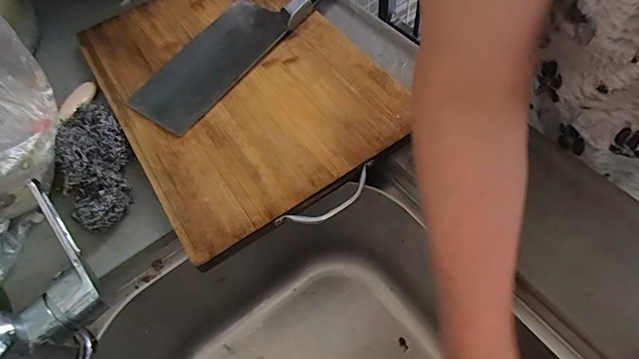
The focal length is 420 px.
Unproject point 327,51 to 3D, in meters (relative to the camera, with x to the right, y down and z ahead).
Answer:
(0.008, -0.140, 0.454)

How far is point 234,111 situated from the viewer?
0.420 m

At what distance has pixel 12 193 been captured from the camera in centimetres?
34.8

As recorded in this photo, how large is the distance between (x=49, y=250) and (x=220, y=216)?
0.168 m

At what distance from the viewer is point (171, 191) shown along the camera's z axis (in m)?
0.375

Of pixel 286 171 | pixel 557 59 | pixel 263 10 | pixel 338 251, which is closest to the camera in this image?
pixel 557 59

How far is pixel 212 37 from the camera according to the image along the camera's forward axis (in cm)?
47.2

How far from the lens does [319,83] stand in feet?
1.412

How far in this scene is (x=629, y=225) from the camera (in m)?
0.343

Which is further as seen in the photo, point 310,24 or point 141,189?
point 310,24

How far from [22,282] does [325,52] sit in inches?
14.24

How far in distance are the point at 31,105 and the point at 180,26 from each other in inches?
8.13

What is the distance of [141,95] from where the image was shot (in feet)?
1.413

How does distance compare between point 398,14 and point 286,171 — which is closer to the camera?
point 286,171

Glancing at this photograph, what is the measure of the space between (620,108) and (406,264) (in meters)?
0.265

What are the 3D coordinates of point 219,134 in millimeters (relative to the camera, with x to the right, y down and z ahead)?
(-98, -44, 405)

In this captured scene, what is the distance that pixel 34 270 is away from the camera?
36.7 centimetres

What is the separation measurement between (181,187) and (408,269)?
26.9cm

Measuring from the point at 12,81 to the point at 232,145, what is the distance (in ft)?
0.616

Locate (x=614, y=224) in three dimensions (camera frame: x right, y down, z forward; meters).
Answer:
(0.237, 0.036, 0.345)

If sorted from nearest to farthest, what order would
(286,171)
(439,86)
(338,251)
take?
(439,86) < (286,171) < (338,251)

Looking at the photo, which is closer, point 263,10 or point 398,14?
point 263,10

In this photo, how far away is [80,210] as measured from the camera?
0.362 metres
